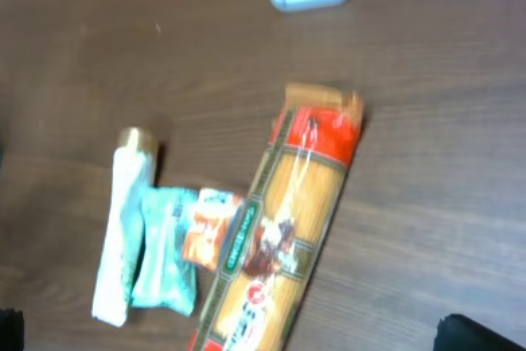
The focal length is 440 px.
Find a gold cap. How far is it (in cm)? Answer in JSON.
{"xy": [139, 140], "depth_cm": 49.5}
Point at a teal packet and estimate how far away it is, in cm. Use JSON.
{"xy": [166, 288], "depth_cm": 43.1}
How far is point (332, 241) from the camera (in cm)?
39.3
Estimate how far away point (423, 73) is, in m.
0.40
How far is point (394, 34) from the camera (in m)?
0.43
